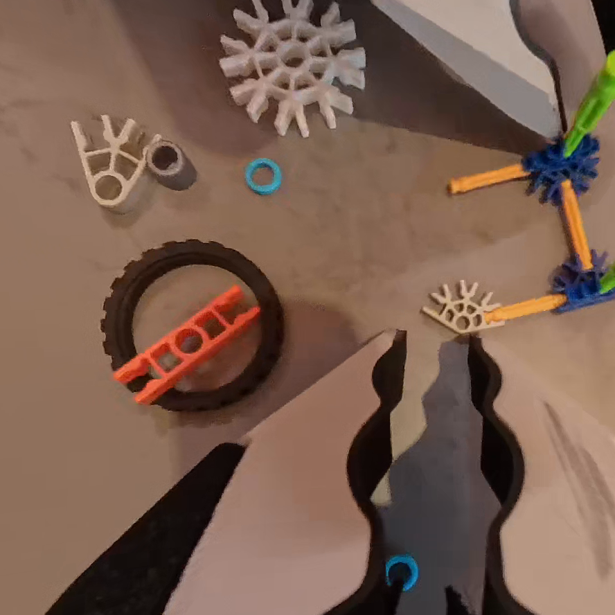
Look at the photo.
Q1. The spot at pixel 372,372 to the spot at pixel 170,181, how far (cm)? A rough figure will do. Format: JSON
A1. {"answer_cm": 8}

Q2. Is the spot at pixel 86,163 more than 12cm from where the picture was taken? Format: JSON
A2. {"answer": true}

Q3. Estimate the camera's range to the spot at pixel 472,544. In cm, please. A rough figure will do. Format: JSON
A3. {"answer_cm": 14}

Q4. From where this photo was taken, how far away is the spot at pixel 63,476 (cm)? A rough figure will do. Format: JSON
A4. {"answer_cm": 16}

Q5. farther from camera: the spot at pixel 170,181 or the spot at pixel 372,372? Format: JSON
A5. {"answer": "spot at pixel 170,181"}

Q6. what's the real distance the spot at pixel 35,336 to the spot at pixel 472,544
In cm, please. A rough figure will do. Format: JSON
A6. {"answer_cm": 13}

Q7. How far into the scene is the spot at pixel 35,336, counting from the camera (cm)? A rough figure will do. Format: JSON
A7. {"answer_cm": 17}

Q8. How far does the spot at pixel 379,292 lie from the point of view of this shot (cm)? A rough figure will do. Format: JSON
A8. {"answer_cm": 16}

